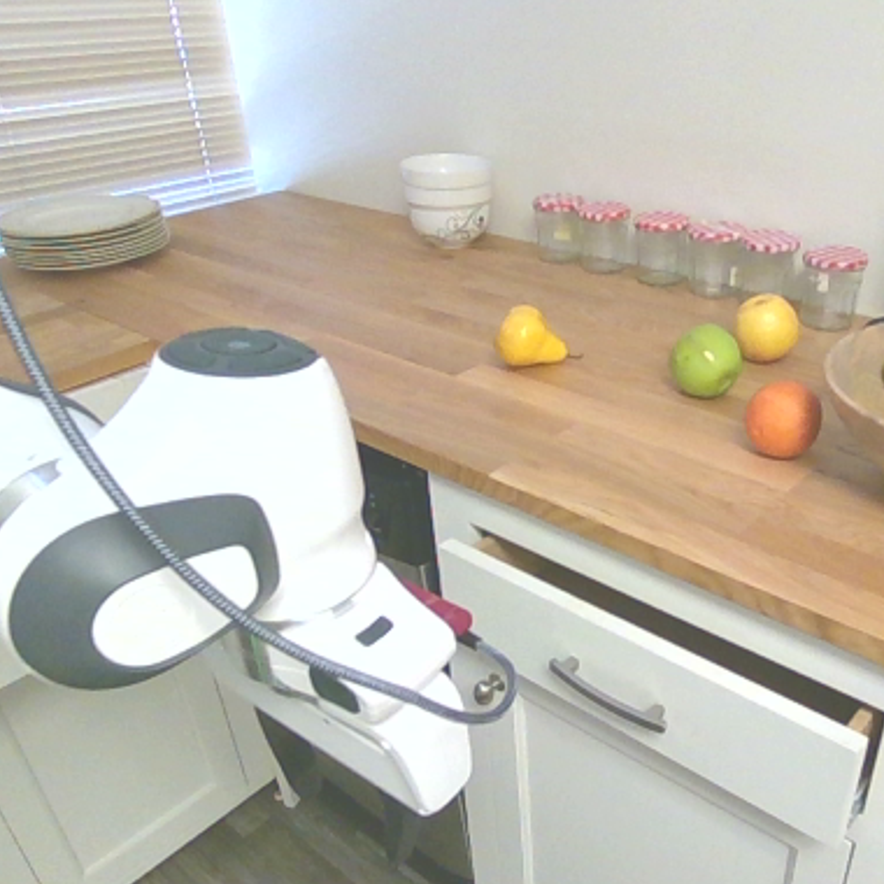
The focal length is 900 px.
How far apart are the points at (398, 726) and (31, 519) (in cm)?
19.4
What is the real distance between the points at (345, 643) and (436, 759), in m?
0.080
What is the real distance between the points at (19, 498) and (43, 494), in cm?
1.1
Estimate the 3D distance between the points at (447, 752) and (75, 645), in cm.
19.8
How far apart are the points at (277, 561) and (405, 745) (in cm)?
11.7
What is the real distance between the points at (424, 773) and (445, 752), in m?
0.016
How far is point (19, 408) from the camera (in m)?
0.423
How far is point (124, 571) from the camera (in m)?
0.353
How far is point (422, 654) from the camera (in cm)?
46.2
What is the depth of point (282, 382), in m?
0.394
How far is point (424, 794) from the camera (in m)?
0.476
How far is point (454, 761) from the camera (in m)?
0.490
